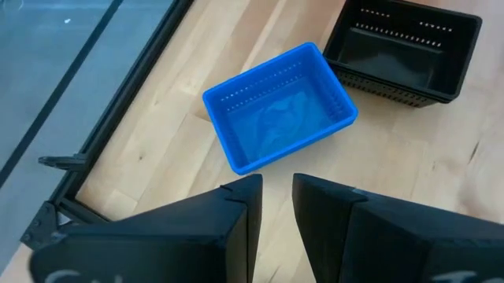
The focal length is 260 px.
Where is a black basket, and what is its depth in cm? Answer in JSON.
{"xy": [398, 52], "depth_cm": 37.1}
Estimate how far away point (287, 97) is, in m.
0.37
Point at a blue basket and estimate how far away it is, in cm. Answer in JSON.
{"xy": [282, 105], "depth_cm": 36.8}
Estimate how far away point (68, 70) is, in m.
1.49
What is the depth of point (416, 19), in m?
0.34
